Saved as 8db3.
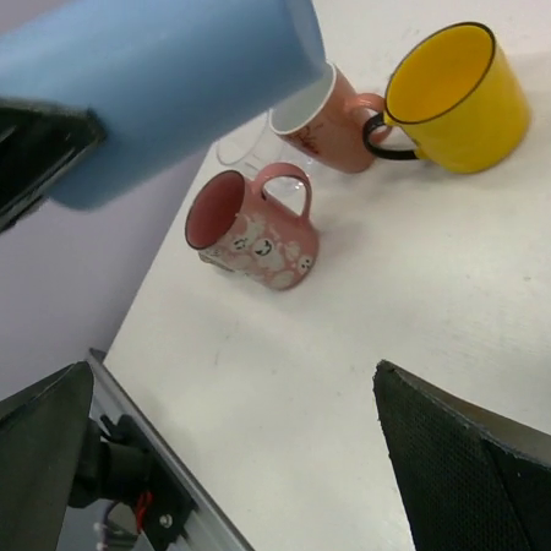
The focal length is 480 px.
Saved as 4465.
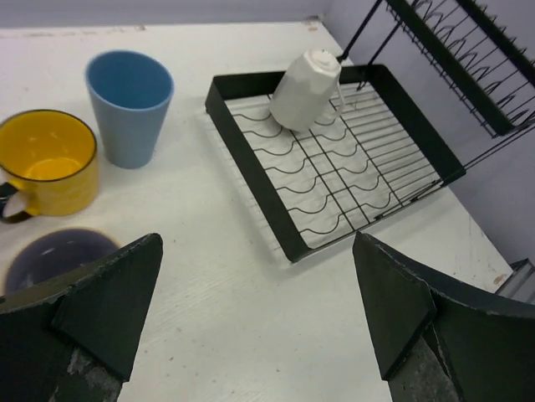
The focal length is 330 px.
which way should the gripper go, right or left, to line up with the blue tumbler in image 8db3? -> left
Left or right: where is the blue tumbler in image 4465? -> left
